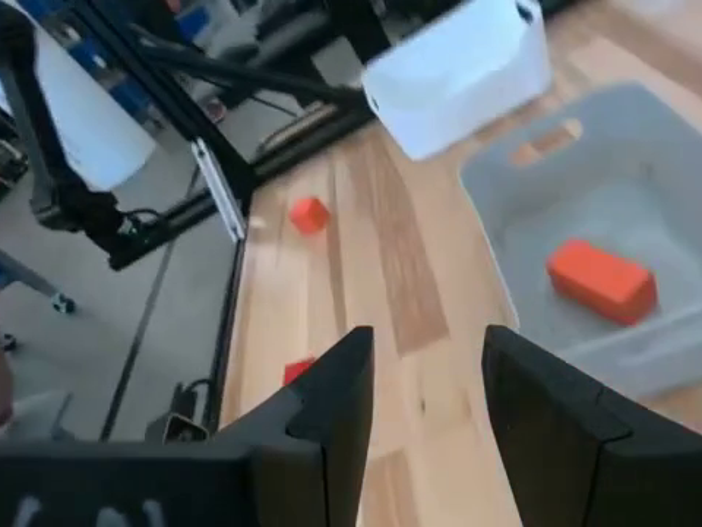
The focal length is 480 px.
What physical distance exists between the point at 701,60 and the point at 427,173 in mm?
269

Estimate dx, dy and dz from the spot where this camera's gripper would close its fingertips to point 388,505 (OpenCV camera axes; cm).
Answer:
(0.6, 13.6, 19.3)

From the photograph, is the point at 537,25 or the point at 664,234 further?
the point at 537,25

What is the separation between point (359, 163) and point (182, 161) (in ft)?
10.901

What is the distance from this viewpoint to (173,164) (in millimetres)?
3724

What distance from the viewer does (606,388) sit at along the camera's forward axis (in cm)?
7.0

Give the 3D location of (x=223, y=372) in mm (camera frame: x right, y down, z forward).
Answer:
(-127, 109, 481)

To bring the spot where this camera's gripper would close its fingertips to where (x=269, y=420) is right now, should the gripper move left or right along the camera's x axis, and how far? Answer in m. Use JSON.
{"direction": "left", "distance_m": 0.029}

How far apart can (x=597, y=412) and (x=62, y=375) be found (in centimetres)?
289.7

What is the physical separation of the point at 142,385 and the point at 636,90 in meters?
2.122

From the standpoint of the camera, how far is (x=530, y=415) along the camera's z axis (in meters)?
0.076

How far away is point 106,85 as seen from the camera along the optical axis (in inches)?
154.66

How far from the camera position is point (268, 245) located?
0.601m

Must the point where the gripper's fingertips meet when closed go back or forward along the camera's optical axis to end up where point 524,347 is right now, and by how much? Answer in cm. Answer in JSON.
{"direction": "back", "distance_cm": 1.9}

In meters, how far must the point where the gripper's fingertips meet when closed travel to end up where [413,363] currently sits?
0.263

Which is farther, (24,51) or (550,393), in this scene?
(24,51)

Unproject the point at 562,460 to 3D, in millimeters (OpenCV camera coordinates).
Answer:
(30, 28, 65)

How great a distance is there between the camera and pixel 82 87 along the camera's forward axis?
3691 millimetres

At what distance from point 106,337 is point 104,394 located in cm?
43.7

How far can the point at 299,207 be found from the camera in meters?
0.554

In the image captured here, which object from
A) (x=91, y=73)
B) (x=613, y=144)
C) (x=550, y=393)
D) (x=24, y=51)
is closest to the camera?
(x=550, y=393)

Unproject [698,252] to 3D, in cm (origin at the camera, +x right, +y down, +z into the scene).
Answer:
(22.5, -0.7, 28.9)

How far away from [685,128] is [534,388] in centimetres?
27.7

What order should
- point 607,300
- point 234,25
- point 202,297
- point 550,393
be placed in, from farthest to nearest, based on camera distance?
point 202,297
point 234,25
point 607,300
point 550,393

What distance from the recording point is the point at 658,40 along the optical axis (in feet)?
1.471

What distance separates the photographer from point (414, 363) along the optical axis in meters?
0.361
